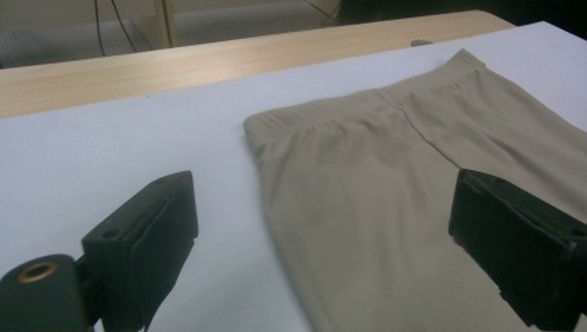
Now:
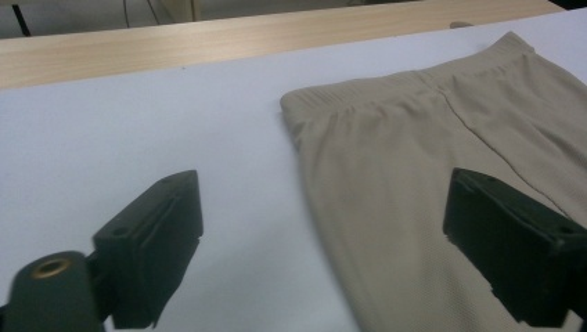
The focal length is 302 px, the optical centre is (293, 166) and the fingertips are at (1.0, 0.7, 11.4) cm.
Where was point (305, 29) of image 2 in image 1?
[272, 52]
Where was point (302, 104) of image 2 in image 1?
[264, 126]
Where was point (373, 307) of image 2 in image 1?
[332, 322]
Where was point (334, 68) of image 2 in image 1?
[297, 89]
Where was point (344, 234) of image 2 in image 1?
[304, 253]
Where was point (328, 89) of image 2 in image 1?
[290, 110]
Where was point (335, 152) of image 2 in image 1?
[296, 172]
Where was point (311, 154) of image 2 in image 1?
[272, 175]
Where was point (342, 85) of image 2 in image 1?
[304, 105]
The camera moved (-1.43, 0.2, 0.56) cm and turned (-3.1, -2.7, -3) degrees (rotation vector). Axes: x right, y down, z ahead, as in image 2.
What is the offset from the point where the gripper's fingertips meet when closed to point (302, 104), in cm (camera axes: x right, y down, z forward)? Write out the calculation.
Same point in image 1: (264, 126)
Lens distortion: small
With the camera's turn undone = (264, 126) rotated by (3.1, 2.7, 3) degrees = (281, 108)
Parallax in x = 281 − 302 = -21 px
Pixels from centre = 281 − 293 = -12 px
Depth = (focal length × move right − pixels from centre × move ahead) ÷ parallax = (302 × (-1.43) − (-12) × 0.56) ÷ (-21) = (-431.86 − (-6.72)) ÷ (-21) = -425.14 ÷ (-21) = 20.2 cm
Right of the camera = (x − centre x) × depth ÷ focal length = (302 − 293) × 20.2 ÷ 302 = 0.6 cm
Down from the camera = (y − centre y) × depth ÷ focal length = (104 − 166) × 20.2 ÷ 302 = -4.1 cm
From the fingertips = (right, down, depth) − fingertips = (0.6, -4.1, 20.2) − (1.0, 0.7, 11.4) = (-0.4, -4.8, 8.8) cm
Between the fingers? no
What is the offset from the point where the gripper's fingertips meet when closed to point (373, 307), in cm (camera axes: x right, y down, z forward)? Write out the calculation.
Same point in image 1: (332, 322)
Lens distortion: small
With the camera's turn undone = (332, 322) rotated by (3.1, 2.7, 3) degrees = (338, 305)
Parallax in x = 338 − 373 = -35 px
Pixels from centre = 338 − 293 = 45 px
Depth = (focal length × move right − pixels from centre × move ahead) ÷ parallax = (302 × (-1.43) − 45 × 0.56) ÷ (-35) = (-431.86 − 25.2) ÷ (-35) = -457.06 ÷ (-35) = 13.1 cm
Right of the camera = (x − centre x) × depth ÷ focal length = (373 − 293) × 13.1 ÷ 302 = 3.5 cm
Down from the camera = (y − centre y) × depth ÷ focal length = (307 − 166) × 13.1 ÷ 302 = 6.1 cm
From the fingertips = (right, down, depth) − fingertips = (3.5, 6.1, 13.1) − (1.0, 0.7, 11.4) = (2.5, 5.4, 1.7) cm
Between the fingers? no
